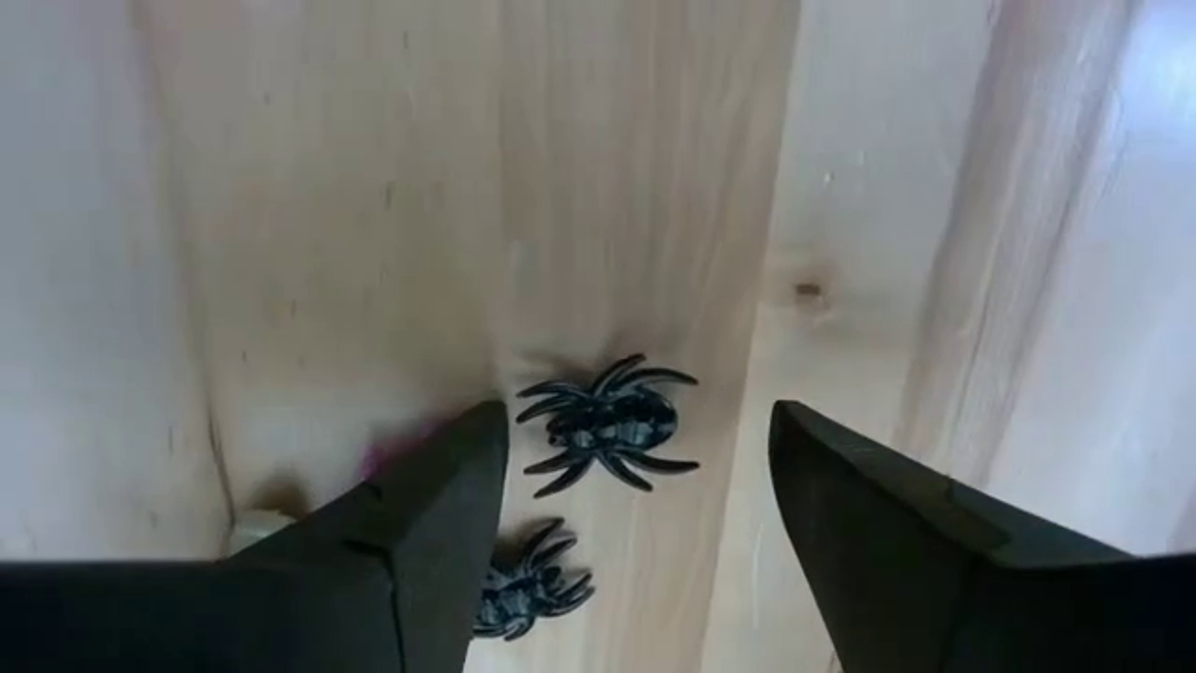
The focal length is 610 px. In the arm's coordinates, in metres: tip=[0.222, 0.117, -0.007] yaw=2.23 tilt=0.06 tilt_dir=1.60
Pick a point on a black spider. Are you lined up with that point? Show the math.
Black spider: pixel (606, 429)
Spot straight below the gripper: (652, 430)
Error right in the picture ≈ -0.008 m
Error up in the picture ≈ 0.001 m
Picture right, in the arm's axes = (cos(yaw), sin(yaw)) = (cos(2.23), sin(2.23)) = (-0.612, 0.790)
Picture up, in the arm's axes = (-sin(yaw), cos(yaw)) = (-0.790, -0.612)
Move = error right * picture right + error up * picture up = -0.008 * (-0.612, 0.790) + 0.001 * (-0.790, -0.612) = (0.004, -0.007) m
New position = tip + move = (0.222, 0.117) + (0.004, -0.007) = (0.226, 0.110) m
Distance to move = sqrt(0.004^2 + (-0.007)^2) = 0.008 m
Lined up (within 0.02 m)? 0.008 < 0.02, so yes
